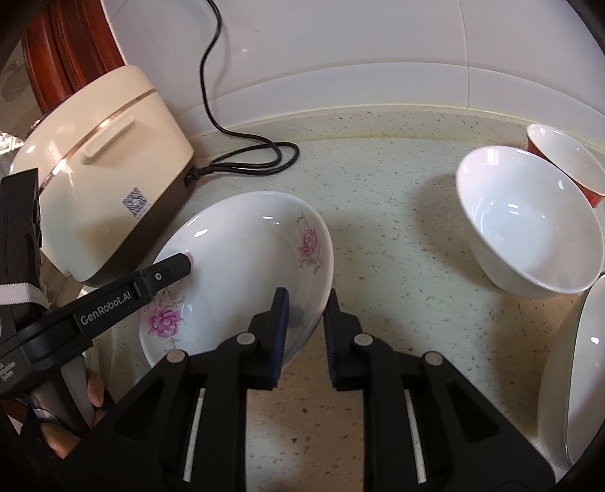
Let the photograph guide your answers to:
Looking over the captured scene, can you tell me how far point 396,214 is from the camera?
0.180m

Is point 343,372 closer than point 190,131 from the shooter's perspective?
Yes

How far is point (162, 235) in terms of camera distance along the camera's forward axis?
265 mm

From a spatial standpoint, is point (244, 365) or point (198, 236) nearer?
point (244, 365)

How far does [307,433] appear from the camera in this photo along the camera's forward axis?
0.321ft

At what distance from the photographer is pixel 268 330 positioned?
3.42 inches

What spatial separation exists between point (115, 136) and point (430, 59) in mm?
363

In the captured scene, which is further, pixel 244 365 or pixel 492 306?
pixel 492 306

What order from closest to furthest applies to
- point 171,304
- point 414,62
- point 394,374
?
point 394,374
point 171,304
point 414,62

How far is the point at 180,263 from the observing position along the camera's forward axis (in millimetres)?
159

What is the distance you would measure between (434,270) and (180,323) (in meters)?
0.191

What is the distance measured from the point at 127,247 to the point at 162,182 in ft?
0.292

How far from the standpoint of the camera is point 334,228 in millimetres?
190

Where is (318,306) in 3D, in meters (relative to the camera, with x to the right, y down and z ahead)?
(0.006, 0.032, 0.104)

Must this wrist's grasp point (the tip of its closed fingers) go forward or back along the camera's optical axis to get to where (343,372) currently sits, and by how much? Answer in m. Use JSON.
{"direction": "back", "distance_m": 0.062}

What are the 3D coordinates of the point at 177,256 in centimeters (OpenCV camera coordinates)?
(-9.6, 1.5, 15.8)

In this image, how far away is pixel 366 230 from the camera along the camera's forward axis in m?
0.178

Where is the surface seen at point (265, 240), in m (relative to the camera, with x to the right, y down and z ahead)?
(-0.029, 0.003, 0.171)

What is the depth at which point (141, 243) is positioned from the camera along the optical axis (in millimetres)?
235

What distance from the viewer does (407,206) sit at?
0.596ft

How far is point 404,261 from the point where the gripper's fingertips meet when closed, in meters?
0.075

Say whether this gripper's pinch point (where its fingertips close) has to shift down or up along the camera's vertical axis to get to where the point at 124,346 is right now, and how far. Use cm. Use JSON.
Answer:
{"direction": "down", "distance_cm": 8.2}

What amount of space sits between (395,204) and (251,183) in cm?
17.0

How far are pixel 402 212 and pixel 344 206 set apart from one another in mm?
51

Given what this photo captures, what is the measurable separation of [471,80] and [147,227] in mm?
438

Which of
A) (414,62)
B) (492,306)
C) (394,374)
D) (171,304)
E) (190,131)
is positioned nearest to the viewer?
(394,374)

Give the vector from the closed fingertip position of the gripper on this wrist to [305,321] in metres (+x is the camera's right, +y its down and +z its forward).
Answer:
(-0.001, 0.004, -0.021)
